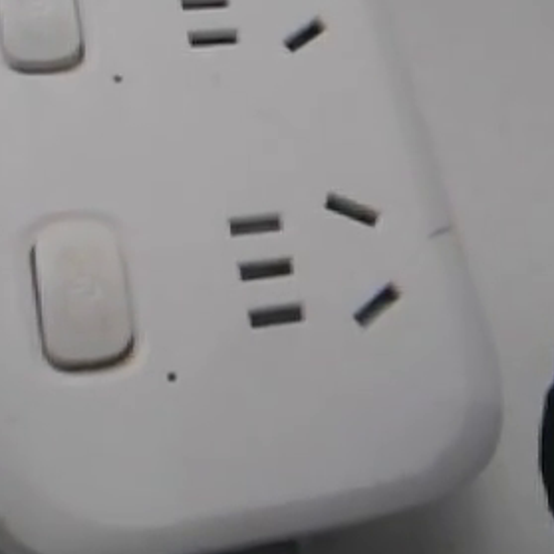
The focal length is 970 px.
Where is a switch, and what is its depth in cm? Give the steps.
Location: (78, 273)
Endpoints: (72, 219), (92, 367)
Span in the image = √((92 - 72)² + (367 - 219)²) = 149 px
Real span ≈ 1.8 cm
Distance = focal length × real span / span in the image = 970 × 1.8 / 149 = 11.7 cm
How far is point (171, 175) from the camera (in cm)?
12.6
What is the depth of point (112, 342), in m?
0.116
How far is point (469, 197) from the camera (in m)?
0.170
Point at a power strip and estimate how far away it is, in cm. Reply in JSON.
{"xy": [225, 336], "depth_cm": 12.0}
